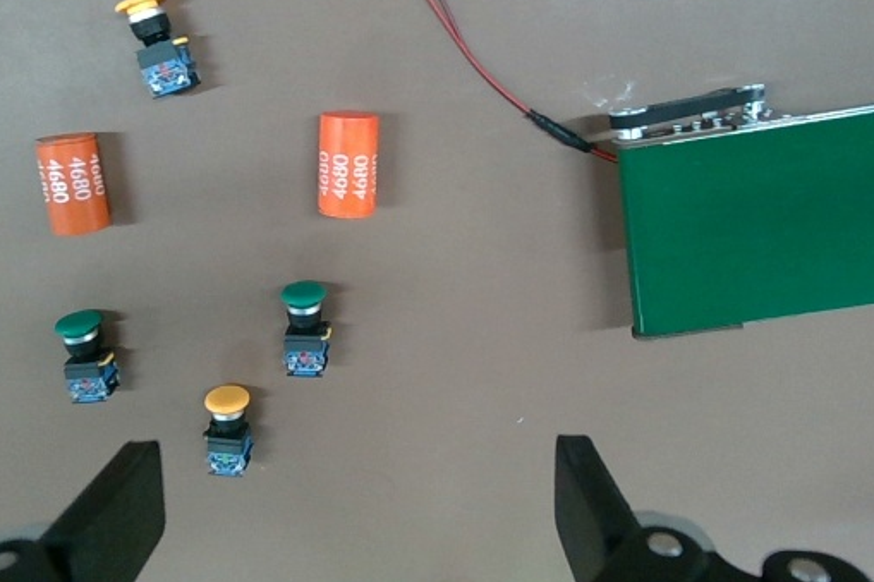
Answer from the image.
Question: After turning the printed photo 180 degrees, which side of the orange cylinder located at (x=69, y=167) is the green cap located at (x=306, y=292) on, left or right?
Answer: Left.

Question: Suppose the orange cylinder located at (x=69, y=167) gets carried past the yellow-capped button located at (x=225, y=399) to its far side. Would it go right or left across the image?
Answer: Right.

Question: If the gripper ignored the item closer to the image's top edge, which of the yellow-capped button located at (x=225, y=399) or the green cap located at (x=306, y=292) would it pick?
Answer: The yellow-capped button.

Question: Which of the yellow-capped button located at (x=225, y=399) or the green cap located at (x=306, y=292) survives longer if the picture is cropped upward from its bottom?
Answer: The green cap.

